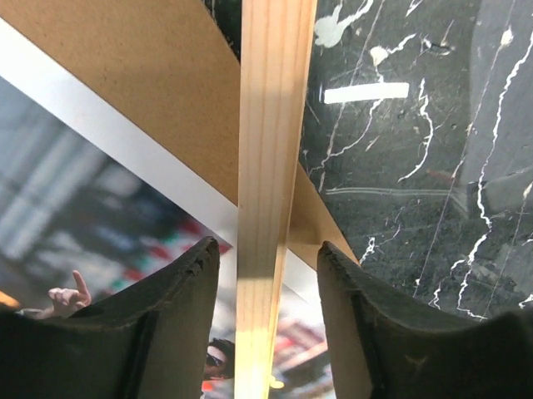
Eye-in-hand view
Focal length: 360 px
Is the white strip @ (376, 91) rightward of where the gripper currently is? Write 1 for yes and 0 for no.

1

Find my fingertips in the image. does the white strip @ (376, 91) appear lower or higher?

higher

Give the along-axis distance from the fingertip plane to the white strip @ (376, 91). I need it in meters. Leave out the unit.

0.025

